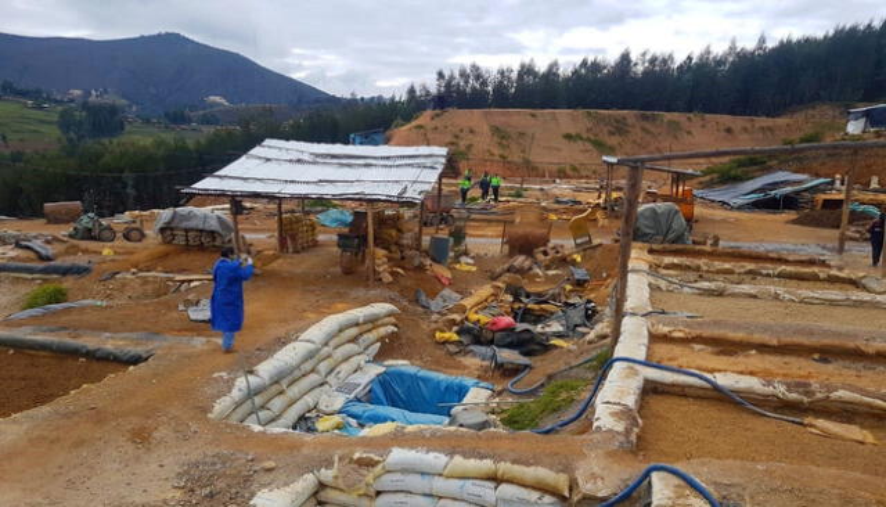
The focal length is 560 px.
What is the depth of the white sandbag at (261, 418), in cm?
653.7
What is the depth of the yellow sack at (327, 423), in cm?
693.0
